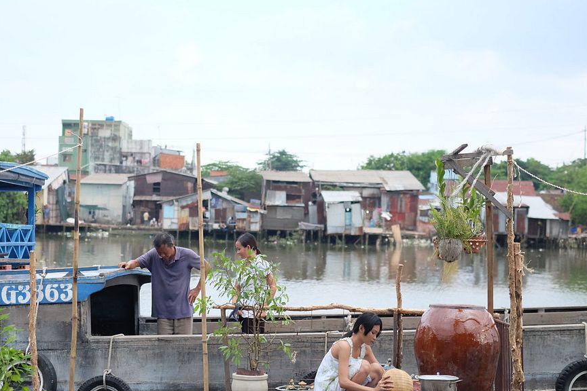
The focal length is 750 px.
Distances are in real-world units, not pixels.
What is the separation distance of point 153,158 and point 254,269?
57222mm

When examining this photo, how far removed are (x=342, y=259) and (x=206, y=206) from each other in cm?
1195

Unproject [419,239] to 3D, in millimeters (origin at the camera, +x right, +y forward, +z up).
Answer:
(8912, 53024, -3152)

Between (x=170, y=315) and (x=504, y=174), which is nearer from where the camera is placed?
(x=170, y=315)

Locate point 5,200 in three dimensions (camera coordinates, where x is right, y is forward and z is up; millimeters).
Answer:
(-15528, 40041, -275)

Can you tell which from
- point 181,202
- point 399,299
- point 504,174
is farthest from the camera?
point 504,174

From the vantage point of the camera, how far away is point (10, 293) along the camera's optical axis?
27.0 feet

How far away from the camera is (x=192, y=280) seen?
28276 millimetres

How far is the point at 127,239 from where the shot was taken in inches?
1934

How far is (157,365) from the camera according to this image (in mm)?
8280

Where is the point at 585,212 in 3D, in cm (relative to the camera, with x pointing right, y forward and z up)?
(2142, 5530, -123)

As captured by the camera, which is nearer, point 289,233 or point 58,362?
point 58,362

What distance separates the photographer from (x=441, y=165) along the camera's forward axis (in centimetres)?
803

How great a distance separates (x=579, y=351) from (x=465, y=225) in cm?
266

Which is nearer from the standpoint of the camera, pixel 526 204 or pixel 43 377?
pixel 43 377

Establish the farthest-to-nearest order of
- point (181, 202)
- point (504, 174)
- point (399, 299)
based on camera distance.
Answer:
1. point (504, 174)
2. point (181, 202)
3. point (399, 299)

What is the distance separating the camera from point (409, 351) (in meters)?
8.63

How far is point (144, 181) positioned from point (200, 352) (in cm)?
4513

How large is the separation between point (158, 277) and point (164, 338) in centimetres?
69

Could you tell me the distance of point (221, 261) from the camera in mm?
6699

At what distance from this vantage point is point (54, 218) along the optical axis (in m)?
50.3

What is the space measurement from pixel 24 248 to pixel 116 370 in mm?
2484

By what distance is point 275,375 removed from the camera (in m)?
8.20
